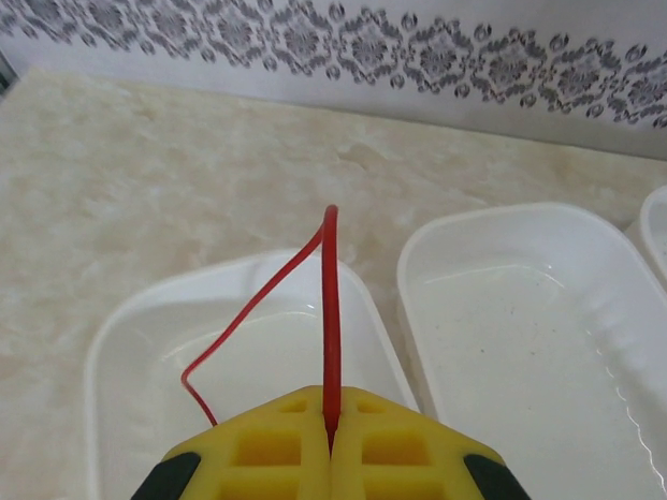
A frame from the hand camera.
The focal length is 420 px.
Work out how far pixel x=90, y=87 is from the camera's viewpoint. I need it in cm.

42.8 cm

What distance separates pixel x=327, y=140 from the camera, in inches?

16.0 in

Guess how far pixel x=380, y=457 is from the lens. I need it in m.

0.073 m

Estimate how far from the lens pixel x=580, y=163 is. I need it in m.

0.404 m

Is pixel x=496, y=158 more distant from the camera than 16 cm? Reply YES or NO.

YES

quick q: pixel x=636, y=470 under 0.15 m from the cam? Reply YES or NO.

NO

